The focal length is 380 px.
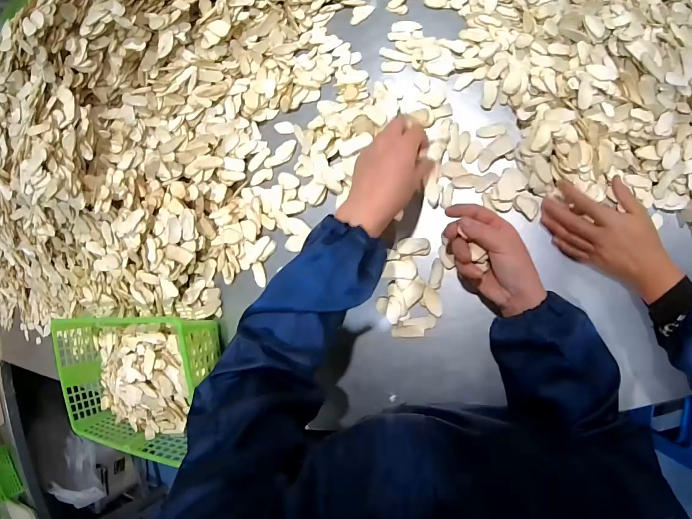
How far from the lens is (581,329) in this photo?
33.7cm

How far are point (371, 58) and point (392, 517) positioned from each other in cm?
52.6

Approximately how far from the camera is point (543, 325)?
0.34m

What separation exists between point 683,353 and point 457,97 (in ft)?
1.38

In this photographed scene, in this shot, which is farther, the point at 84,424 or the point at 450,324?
the point at 84,424

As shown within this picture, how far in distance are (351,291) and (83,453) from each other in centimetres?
148.3

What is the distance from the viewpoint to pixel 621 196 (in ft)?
1.05

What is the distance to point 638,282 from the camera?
32.7cm

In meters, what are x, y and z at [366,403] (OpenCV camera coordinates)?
(0.025, 0.183, 0.459)

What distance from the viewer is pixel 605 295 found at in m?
0.38

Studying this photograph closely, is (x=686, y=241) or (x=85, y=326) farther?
(x=85, y=326)

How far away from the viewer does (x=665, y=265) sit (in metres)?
0.30

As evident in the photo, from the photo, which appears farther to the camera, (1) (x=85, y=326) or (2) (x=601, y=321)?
(1) (x=85, y=326)

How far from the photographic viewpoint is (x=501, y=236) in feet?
1.22

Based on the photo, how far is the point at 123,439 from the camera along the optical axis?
19.27 inches

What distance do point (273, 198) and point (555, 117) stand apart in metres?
0.38

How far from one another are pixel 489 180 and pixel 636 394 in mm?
340

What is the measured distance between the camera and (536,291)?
0.35 m

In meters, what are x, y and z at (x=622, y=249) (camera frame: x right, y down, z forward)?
(0.299, -0.010, 0.330)

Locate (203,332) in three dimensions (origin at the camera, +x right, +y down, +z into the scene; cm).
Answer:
(-19.6, 10.1, 48.8)

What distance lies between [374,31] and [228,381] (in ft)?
1.63
